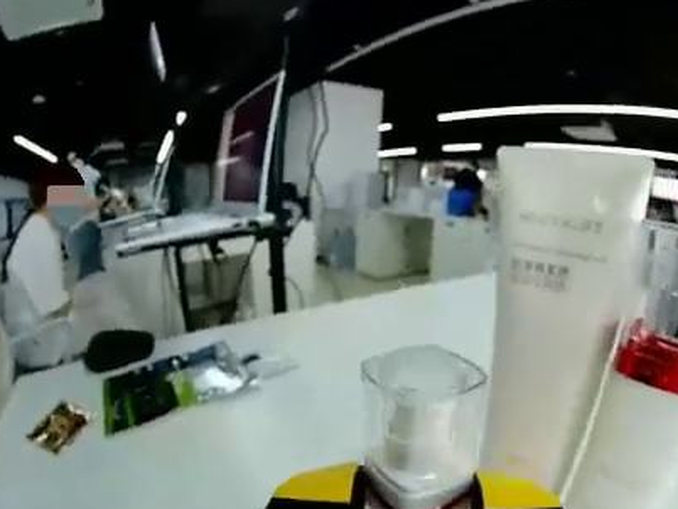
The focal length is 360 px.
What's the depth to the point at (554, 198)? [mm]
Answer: The camera is 105 millimetres from the point at (554, 198).
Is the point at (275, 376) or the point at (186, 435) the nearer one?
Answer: The point at (186, 435) is closer.
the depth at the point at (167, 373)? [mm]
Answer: It's roughly 324 millimetres from the lens.
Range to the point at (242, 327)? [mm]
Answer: 452 millimetres.
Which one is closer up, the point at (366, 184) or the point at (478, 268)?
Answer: The point at (478, 268), by the look of it.
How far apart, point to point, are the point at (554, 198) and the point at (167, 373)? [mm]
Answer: 360 millimetres or so.
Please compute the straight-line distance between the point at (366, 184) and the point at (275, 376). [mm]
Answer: About 3583 millimetres apart.
